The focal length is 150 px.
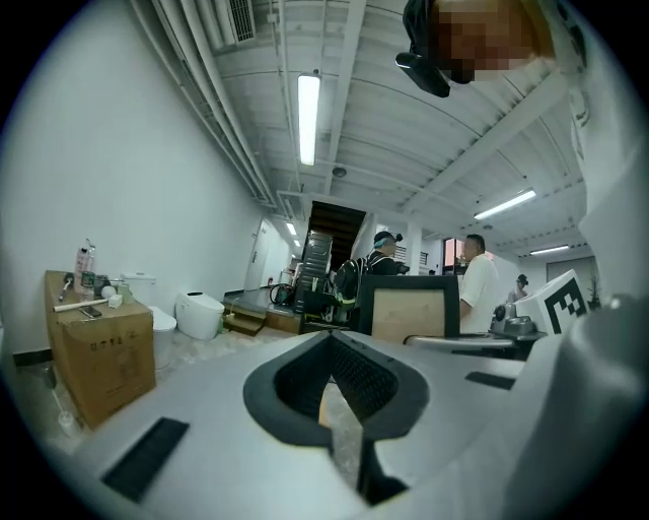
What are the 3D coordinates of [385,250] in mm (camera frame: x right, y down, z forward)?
(535, -62, 1364)

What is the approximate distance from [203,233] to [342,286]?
80.21 inches

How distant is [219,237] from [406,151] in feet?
10.085

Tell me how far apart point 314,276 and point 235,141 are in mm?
2507

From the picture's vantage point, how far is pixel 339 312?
2.755 metres

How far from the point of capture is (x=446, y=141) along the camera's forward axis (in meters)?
1.303

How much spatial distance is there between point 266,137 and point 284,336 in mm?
3064

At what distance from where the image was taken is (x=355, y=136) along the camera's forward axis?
1.634m

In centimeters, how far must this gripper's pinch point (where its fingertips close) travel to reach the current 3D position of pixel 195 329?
217.1

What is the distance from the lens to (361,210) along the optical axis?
11.066 ft

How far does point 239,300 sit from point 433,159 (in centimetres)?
407.6

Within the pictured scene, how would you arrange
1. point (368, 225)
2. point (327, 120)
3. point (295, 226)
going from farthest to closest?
point (295, 226), point (368, 225), point (327, 120)

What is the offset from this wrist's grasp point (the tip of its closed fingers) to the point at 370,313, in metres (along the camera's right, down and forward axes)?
(0.042, 0.012, 0.059)

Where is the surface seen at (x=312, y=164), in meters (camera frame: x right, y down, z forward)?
(-0.202, -1.250, 1.868)

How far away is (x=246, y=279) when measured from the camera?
142.16 inches

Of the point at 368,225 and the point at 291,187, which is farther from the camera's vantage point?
the point at 368,225

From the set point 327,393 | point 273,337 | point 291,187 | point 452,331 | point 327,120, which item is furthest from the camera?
point 291,187

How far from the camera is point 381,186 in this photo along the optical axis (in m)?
2.545

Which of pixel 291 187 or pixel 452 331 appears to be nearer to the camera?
pixel 452 331

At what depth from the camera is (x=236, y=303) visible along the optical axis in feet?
8.490

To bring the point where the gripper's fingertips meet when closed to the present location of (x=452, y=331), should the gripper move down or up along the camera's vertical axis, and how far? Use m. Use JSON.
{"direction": "down", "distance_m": 0.027}

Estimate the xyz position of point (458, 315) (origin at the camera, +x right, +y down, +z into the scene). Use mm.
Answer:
(142, 63, 130)

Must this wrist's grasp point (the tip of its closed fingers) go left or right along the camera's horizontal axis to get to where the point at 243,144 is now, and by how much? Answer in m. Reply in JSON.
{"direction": "left", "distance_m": 1.084}

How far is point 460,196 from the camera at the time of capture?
211.5 centimetres

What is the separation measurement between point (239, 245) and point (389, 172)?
3136 millimetres

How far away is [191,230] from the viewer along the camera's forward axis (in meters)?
1.544
